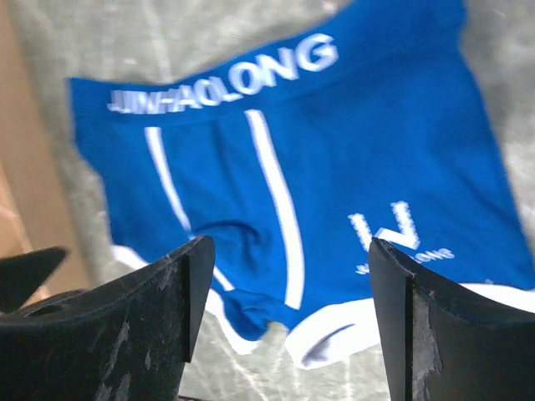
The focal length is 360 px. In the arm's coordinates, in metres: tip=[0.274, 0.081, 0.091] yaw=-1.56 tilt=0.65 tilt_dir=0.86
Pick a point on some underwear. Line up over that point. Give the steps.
Underwear: pixel (318, 148)
Where the gripper would land: (359, 182)
Offset right in the picture ~ -0.023 m
Offset up in the picture ~ 0.018 m
Picture right, in the arm's axes = (cos(yaw), sin(yaw)) = (cos(-1.56), sin(-1.56)) = (0.011, -1.000)
Picture up, in the arm's axes = (-sin(yaw), cos(yaw)) = (1.000, 0.011)
Move = offset right * picture right + offset up * picture up = -0.023 * (0.011, -1.000) + 0.018 * (1.000, 0.011) = (0.018, 0.023) m
Target = tip + move = (0.274, 0.081) + (0.018, 0.023) = (0.292, 0.104) m
Length of the move = sqrt(0.018**2 + 0.023**2) = 0.029 m
Lined up already (within 0.02 m)? 0.029 >= 0.02, so no
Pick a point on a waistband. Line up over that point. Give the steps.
Waistband: pixel (379, 28)
Where the gripper would land: (359, 182)
Offset right in the picture ~ 0.006 m
Offset up in the picture ~ 0.079 m
Picture right, in the arm's axes = (cos(yaw), sin(yaw)) = (cos(-1.56), sin(-1.56)) = (0.011, -1.000)
Picture up, in the arm's axes = (-sin(yaw), cos(yaw)) = (1.000, 0.011)
Move = offset right * picture right + offset up * picture up = 0.006 * (0.011, -1.000) + 0.079 * (1.000, 0.011) = (0.079, -0.005) m
Target = tip + move = (0.274, 0.081) + (0.079, -0.005) = (0.353, 0.076) m
Length of the move = sqrt(0.079**2 + (-0.005)**2) = 0.079 m
Lined up already (within 0.02 m)? 0.079 >= 0.02, so no
